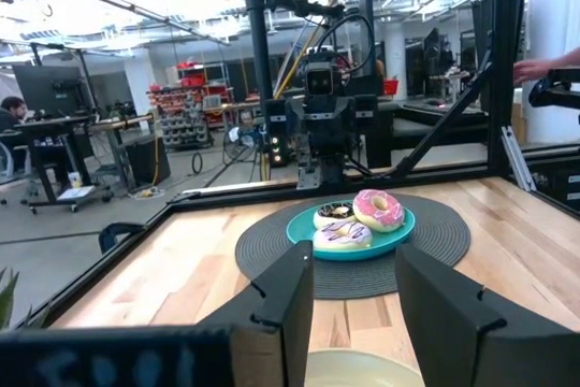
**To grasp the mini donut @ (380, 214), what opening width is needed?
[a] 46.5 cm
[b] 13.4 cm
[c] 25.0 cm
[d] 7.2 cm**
d

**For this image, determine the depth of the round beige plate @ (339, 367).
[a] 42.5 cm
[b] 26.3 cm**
b

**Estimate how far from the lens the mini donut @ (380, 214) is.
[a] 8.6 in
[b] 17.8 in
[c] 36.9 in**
b

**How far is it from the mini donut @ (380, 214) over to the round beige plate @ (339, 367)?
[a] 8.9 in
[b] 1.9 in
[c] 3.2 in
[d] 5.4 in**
a

